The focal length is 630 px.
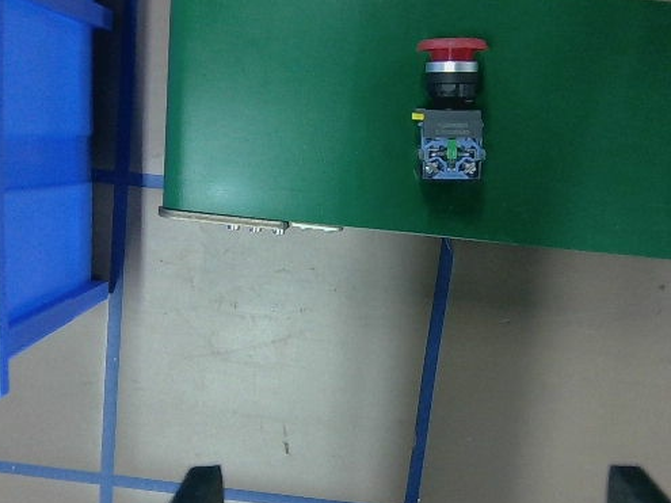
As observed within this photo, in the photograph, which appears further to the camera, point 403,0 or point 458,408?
point 458,408

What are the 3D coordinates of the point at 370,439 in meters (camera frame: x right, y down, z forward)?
(0.027, 0.146, 0.485)

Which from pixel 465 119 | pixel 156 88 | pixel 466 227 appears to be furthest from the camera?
pixel 156 88

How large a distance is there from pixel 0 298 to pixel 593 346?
39.0 cm

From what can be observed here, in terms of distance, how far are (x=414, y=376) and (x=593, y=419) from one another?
141 millimetres

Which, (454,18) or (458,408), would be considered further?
(458,408)

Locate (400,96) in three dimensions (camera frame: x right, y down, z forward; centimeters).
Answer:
(3.9, -9.2, 37.4)

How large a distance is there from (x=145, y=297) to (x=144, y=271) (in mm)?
20

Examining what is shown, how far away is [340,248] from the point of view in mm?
460

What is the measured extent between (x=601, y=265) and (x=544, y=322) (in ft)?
0.192

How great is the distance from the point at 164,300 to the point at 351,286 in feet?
0.458

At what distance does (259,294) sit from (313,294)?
0.040 meters

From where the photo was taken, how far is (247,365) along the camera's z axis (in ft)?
1.577

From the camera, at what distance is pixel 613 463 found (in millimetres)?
475

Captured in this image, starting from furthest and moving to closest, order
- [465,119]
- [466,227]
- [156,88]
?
[156,88], [466,227], [465,119]

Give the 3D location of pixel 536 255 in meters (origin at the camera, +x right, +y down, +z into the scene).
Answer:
(0.146, 0.003, 0.451)

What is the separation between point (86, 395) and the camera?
0.493 m

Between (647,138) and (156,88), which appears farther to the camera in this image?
(156,88)

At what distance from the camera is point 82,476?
0.506 m

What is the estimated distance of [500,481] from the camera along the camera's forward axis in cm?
48.4

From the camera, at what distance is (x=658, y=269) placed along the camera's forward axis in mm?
447

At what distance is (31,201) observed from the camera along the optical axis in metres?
0.377

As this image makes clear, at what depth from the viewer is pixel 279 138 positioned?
1.254ft
